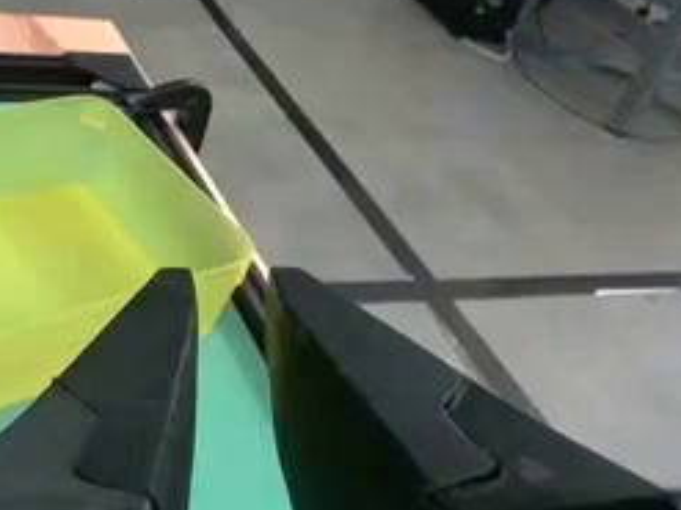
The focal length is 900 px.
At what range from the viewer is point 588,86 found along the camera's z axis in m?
3.59

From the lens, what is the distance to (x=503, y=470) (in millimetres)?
68

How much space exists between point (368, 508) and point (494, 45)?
3699 mm

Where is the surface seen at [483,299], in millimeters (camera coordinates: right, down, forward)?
(325, 98, 2251)

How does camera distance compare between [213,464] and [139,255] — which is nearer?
[213,464]

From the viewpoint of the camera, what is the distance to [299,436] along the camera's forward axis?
9.5 cm

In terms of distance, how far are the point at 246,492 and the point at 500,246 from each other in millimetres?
2040

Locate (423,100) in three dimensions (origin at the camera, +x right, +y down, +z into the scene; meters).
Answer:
(0.262, -0.512, 3.033)

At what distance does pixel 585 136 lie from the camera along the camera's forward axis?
10.517 ft

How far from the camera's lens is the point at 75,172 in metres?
0.61

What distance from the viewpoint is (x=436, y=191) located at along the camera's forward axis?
8.500ft

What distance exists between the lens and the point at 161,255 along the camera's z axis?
22.67 inches

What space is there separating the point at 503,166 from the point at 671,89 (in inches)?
50.82

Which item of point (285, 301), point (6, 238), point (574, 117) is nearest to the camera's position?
point (285, 301)

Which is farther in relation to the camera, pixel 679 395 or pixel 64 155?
pixel 679 395

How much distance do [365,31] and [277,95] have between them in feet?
2.52

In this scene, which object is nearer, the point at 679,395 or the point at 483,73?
the point at 679,395

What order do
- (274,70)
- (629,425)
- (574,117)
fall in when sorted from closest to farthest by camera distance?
(629,425) → (274,70) → (574,117)

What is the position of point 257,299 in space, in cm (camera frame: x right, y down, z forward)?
(-5.3, 2.7, 56.8)

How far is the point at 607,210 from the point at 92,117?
2417mm

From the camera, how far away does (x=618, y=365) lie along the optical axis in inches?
87.69

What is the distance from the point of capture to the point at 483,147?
2.89 meters

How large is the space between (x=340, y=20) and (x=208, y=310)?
3.00m
